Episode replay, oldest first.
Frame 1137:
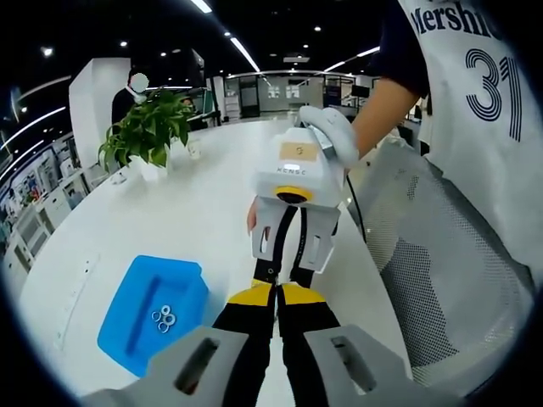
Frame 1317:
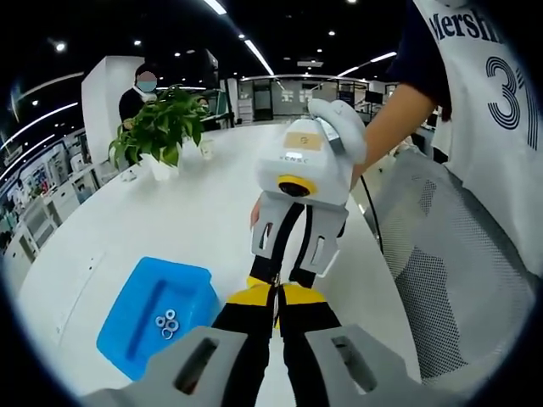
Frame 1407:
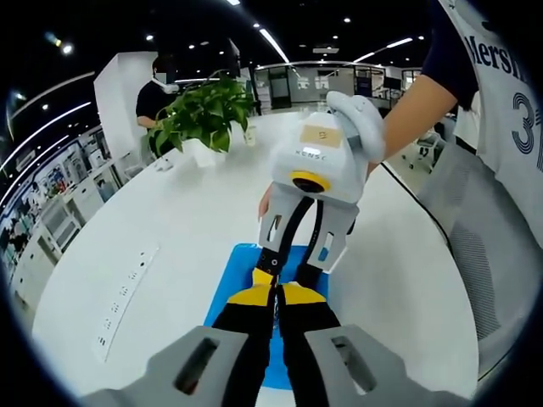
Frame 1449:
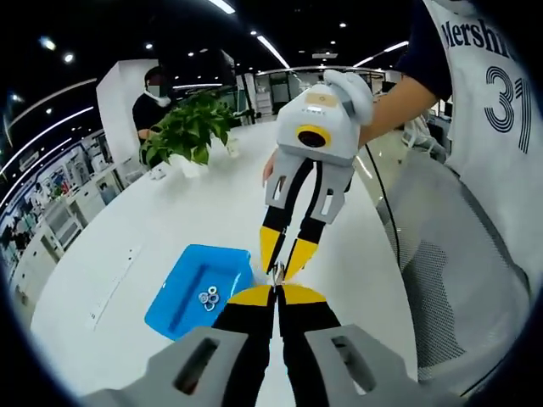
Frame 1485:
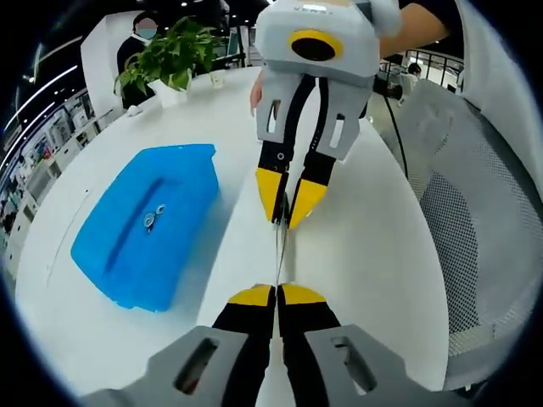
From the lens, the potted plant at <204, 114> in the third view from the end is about 18.2 inches away.
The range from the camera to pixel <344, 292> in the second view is 8.1 inches.
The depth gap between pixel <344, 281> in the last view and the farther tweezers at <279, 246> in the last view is 1.0 inches.
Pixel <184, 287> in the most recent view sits 4.9 inches from the camera.
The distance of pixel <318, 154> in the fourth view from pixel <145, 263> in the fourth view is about 16.5 inches.
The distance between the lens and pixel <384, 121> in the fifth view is 85.7 inches.
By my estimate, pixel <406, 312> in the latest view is 3.9 inches from the camera.
